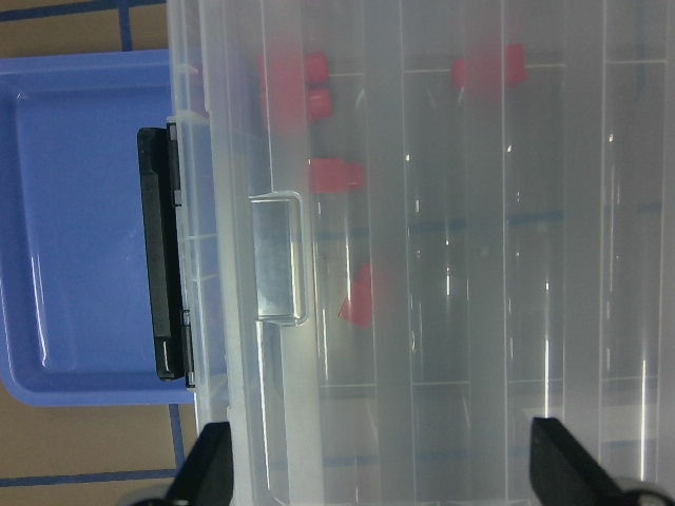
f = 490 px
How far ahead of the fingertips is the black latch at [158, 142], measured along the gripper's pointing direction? 173 millimeters forward.
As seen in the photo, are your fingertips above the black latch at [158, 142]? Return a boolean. False.
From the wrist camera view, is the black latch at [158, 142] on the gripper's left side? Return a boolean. True
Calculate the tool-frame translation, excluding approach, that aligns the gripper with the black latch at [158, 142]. 133 millimeters left, 112 millimeters up.
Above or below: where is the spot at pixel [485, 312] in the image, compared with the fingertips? Above.
